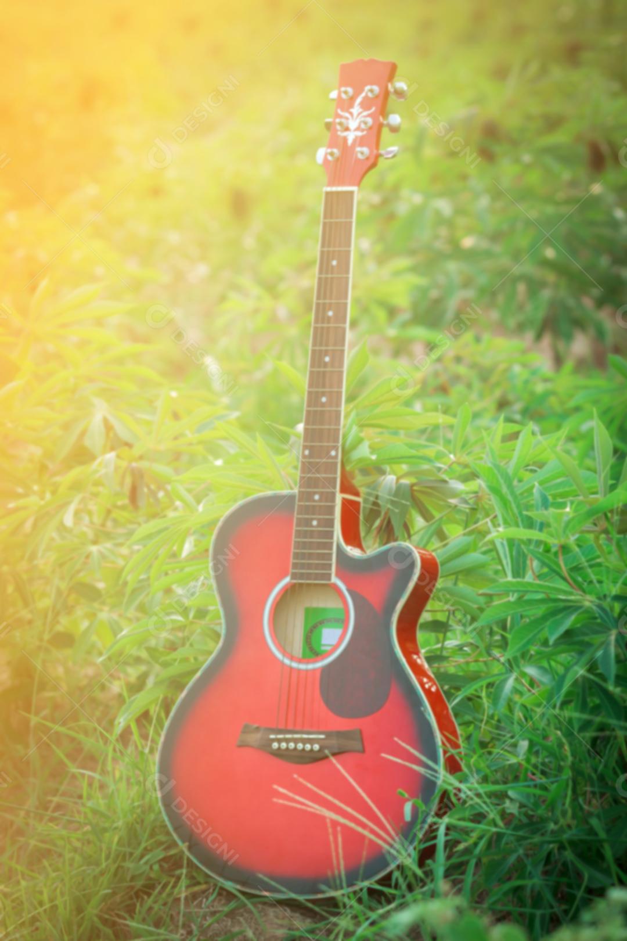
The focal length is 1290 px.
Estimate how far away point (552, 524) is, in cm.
145.2
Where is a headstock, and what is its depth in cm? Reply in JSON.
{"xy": [359, 121], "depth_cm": 172.9}
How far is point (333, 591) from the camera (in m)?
1.545
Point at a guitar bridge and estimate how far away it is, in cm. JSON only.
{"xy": [300, 742], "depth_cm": 147.6}
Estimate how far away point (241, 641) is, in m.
1.550
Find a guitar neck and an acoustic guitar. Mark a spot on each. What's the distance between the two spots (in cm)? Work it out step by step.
Guitar neck: pixel (324, 392), depth ≈ 164.1 cm
Acoustic guitar: pixel (315, 629), depth ≈ 154.6 cm
Gap in the image plane ≈ 29.1 cm
Depth gap = 164.1 − 154.6 = 9.5 cm
Straight-line distance = √(gap in the image plane² + depth gap²) = √(29.1² + 9.5²) = 30.6 cm
